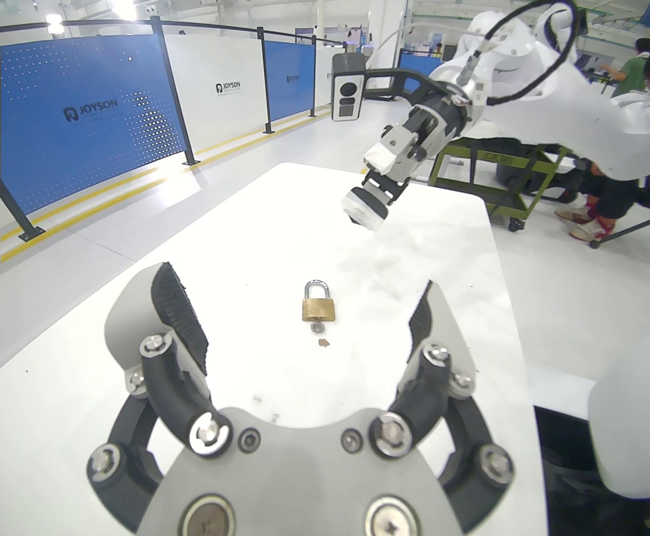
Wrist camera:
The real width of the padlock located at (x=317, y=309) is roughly 4 cm.
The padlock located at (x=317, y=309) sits 33 cm from the camera.
